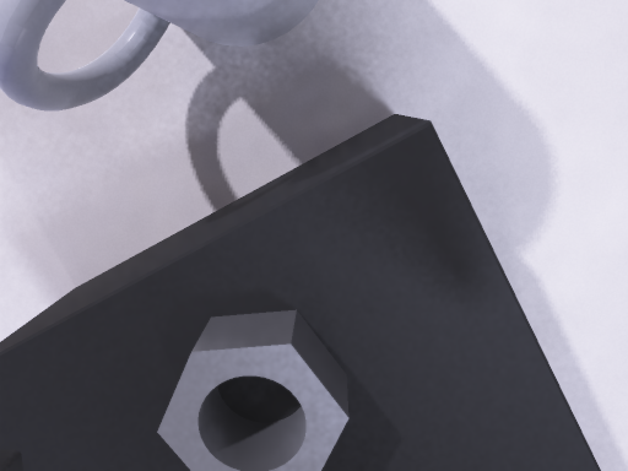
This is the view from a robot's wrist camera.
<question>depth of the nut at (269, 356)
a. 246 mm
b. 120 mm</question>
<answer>b. 120 mm</answer>
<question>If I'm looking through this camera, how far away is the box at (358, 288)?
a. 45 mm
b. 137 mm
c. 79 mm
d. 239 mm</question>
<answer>b. 137 mm</answer>
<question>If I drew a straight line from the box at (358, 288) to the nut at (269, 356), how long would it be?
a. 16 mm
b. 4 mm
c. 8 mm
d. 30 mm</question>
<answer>d. 30 mm</answer>
